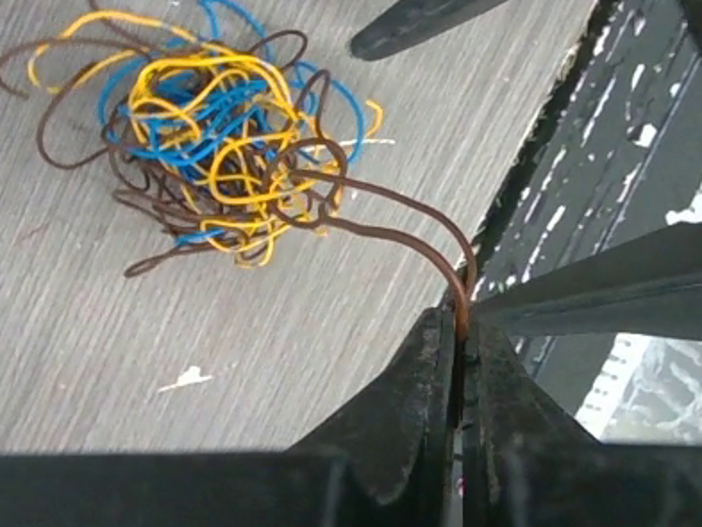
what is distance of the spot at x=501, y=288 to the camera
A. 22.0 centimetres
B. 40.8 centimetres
B. 40.8 centimetres
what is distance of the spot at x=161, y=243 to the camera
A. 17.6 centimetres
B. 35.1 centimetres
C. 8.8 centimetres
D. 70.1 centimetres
B. 35.1 centimetres
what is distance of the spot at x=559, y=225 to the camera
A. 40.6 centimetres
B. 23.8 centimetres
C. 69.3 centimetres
A. 40.6 centimetres
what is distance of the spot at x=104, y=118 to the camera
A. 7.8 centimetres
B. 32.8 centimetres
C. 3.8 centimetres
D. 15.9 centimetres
B. 32.8 centimetres
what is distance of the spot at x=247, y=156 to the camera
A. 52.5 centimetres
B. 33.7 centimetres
B. 33.7 centimetres
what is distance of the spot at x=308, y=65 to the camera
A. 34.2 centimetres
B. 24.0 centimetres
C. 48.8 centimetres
A. 34.2 centimetres
